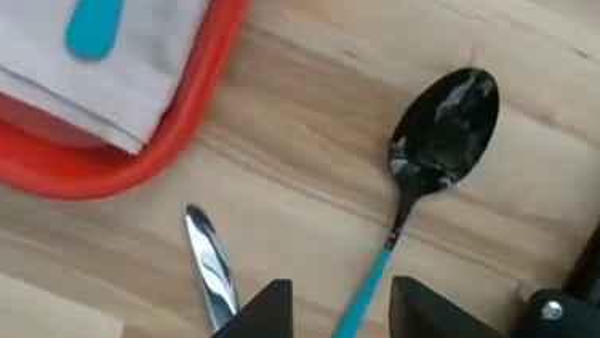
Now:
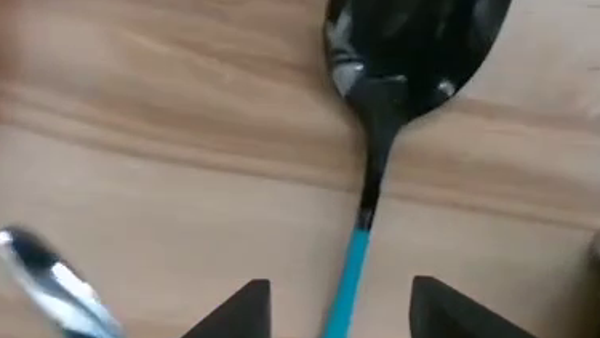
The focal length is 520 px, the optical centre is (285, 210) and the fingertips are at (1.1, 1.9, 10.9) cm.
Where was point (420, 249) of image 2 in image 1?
[419, 267]
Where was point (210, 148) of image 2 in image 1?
[314, 185]
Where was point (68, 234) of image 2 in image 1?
[222, 215]
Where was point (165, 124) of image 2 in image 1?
[294, 167]
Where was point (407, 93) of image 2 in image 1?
[427, 179]
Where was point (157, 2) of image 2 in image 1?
[308, 106]
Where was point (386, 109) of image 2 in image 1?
[414, 186]
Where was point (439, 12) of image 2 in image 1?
[452, 142]
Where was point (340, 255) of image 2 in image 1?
[370, 261]
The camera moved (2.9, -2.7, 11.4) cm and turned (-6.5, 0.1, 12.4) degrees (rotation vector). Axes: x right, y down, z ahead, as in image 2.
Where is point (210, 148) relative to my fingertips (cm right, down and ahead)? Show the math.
Match in image 1: (314, 185)
Lens distortion: small
With the camera's turn undone = (314, 185) rotated by (6.5, -0.1, -12.4) degrees = (301, 120)
Shift in x = 301 - 210 = 91 px
Pixels from centre = 301 - 285 = 16 px
Depth = (focal length × move right - pixels from centre × move ahead) / shift = (520 × 2.9 - 16 × 11.4) / 91 = (1508 - 182.4) / 91 = 1325.6 / 91 = 14.6 cm
Right of the camera = (x - centre x) × depth / focal length = (210 - 285) × 14.6 / 520 = -2.1 cm
Down from the camera = (y - centre y) × depth / focal length = (148 - 210) × 14.6 / 520 = -1.7 cm
Offset = (right, down, depth) - fingertips = (-2.1, -1.7, 14.6) - (1.1, 1.9, 10.9) = (-3.2, -3.6, 3.7) cm
Between the fingers? no
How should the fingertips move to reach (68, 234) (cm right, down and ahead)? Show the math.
Match in image 1: (222, 215)
Lens distortion: small
With the camera's turn undone = (222, 215) rotated by (6.5, -0.1, -12.4) degrees = (217, 170)
Shift in x = 217 - 68 = 149 px
Pixels from centre = 217 - 285 = -68 px
Depth = (focal length × move right - pixels from centre × move ahead) / shift = (520 × 2.9 - (-68) × 11.4) / 149 = (1508 - (-775.2)) / 149 = 2283.2 / 149 = 15.3 cm
Right of the camera = (x - centre x) × depth / focal length = (68 - 285) × 15.3 / 520 = -6.4 cm
Down from the camera = (y - centre y) × depth / focal length = (234 - 210) × 15.3 / 520 = 0.7 cm
Offset = (right, down, depth) - fingertips = (-6.4, 0.7, 15.3) - (1.1, 1.9, 10.9) = (-7.5, -1.2, 4.4) cm
Between the fingers? no
